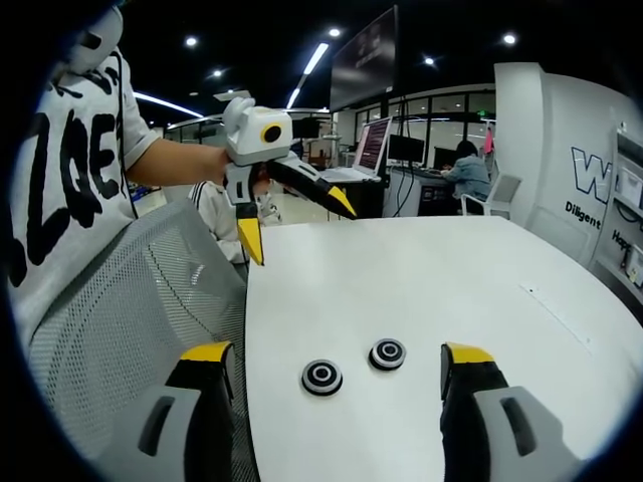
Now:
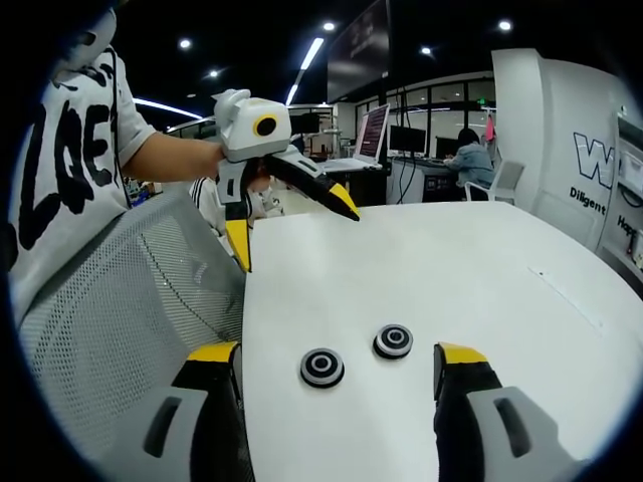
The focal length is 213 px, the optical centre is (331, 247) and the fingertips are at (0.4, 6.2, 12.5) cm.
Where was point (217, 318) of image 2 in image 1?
[218, 325]
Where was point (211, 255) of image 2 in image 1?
[211, 260]
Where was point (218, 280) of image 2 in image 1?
[218, 286]
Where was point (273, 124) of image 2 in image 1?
[279, 131]
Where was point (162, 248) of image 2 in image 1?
[166, 256]
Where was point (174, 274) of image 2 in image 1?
[177, 281]
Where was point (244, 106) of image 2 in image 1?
[252, 115]
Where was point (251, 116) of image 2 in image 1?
[259, 124]
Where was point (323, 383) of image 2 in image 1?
[323, 392]
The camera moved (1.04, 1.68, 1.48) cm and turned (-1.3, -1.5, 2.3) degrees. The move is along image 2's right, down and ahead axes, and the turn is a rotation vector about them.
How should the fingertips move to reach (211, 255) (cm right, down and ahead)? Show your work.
Same point in image 1: (211, 260)
Lens distortion: too large to triangulate
Depth by eye ≈ 28.6 cm
Right of the camera ≈ -18.2 cm
Down from the camera ≈ 1.2 cm
From the fingertips = (right, down, depth) - fingertips = (-18.2, 1.2, 28.6) - (0.4, 6.2, 12.5) = (-18.6, -5.0, 16.1) cm
Between the fingers? no
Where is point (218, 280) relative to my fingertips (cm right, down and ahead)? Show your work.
Same point in image 1: (218, 286)
Lens distortion: too large to triangulate
Depth by eye ≈ 28.0 cm
Right of the camera ≈ -16.7 cm
Down from the camera ≈ 4.9 cm
From the fingertips = (right, down, depth) - fingertips = (-16.7, 4.9, 28.0) - (0.4, 6.2, 12.5) = (-17.1, -1.3, 15.5) cm
Between the fingers? no
